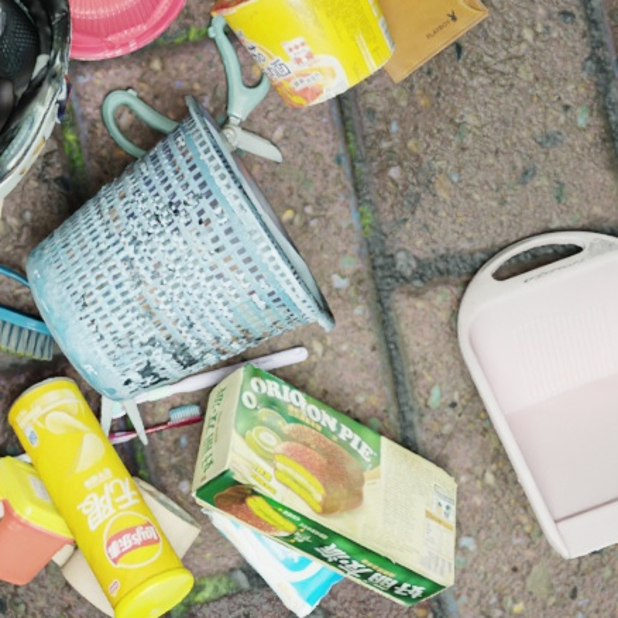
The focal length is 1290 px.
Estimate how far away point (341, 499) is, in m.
1.081
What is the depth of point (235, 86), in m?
1.161
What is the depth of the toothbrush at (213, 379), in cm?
117.9
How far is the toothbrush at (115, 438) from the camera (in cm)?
117.9
